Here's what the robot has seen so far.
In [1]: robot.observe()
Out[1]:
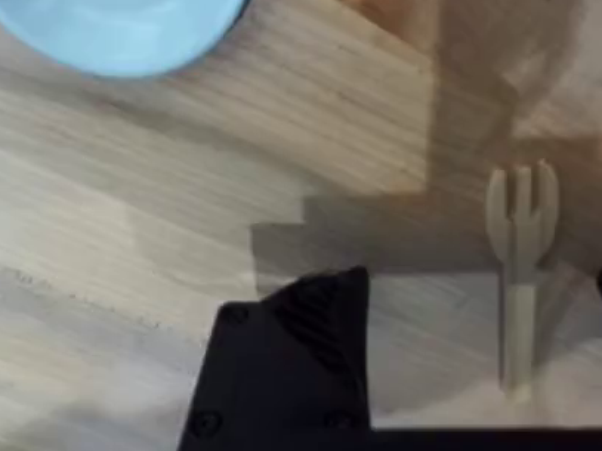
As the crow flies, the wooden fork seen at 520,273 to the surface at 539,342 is 3.8 cm.
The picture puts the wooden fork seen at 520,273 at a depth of 20.0 cm.
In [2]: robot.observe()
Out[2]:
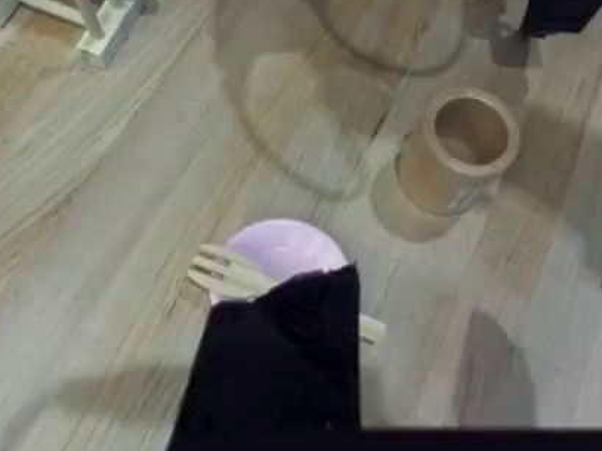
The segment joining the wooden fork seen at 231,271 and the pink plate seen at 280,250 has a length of 3.5 cm.
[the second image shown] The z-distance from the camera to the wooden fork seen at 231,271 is 29.7 cm.
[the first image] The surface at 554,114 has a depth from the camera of 17.1 cm.
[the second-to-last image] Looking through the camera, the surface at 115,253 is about 20.4 cm away.
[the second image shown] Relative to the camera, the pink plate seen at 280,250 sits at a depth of 31.8 cm.
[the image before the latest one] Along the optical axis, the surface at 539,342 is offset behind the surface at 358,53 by 5.1 cm.
